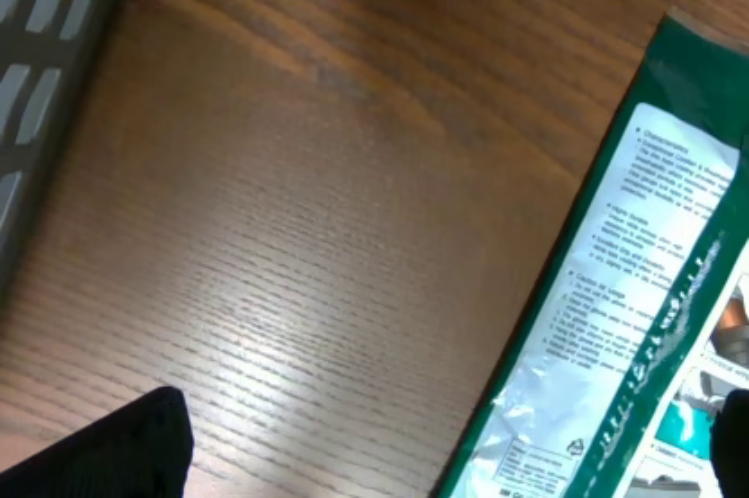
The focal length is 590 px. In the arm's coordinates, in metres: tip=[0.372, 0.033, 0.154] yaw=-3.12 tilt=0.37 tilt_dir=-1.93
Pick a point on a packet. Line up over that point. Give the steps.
Packet: at (744, 178)
Where the gripper would land: (393, 251)
Offset right in the picture ≈ 0.153 m
Offset up in the picture ≈ 0.033 m
Picture right, in the arm's axes = (cos(yaw), sin(yaw)) = (cos(-3.12), sin(-3.12)) = (-1.000, -0.022)
Picture up, in the arm's axes = (-sin(yaw), cos(yaw)) = (0.022, -1.000)
Move = offset right × picture right + offset up × picture up = 0.153 × (-1.000, -0.022) + 0.033 × (0.022, -1.000) = (-0.152, -0.036) m
New position = tip + move = (0.372, 0.033) + (-0.152, -0.036) = (0.220, -0.003) m
Distance to move = √((-0.152)² + (-0.036)²) = 0.156 m
Lined up already (within 0.02 m)? 0.156 ≥ 0.02, so no
